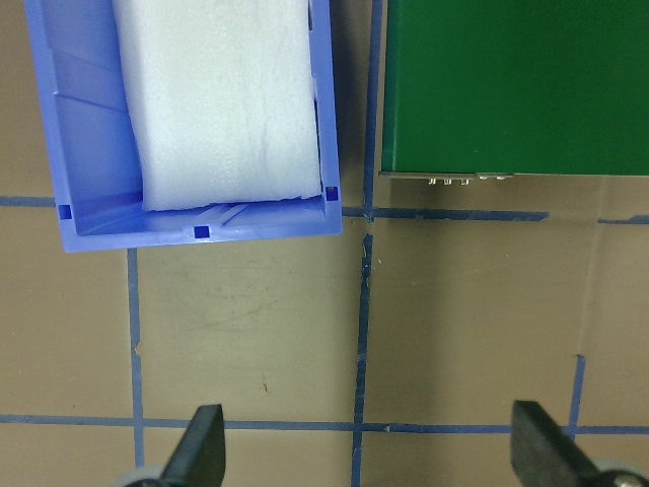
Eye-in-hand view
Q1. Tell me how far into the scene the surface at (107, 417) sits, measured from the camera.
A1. 0.520 meters

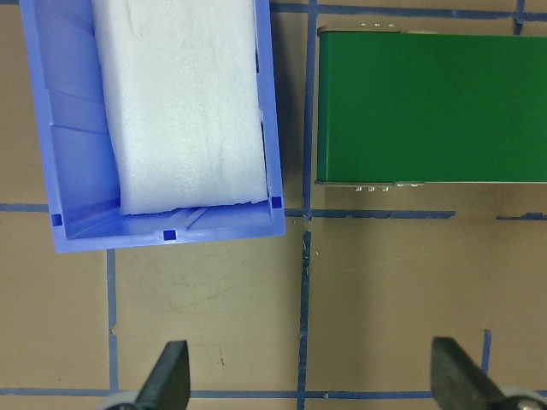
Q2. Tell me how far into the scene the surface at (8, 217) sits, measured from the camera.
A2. 0.482 meters

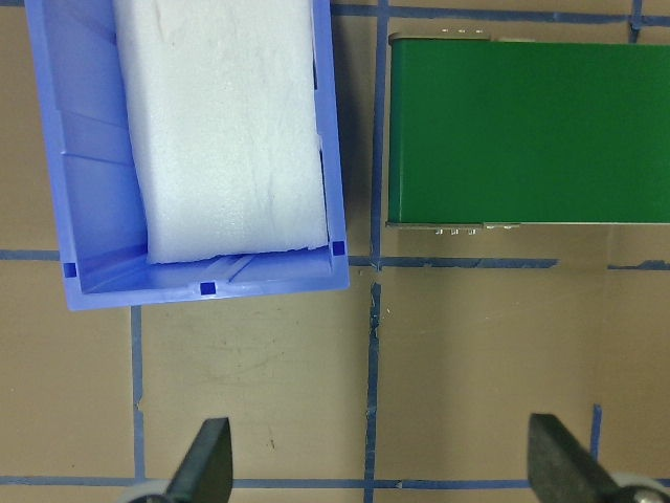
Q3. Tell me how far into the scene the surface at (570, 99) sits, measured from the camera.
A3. 0.407 meters

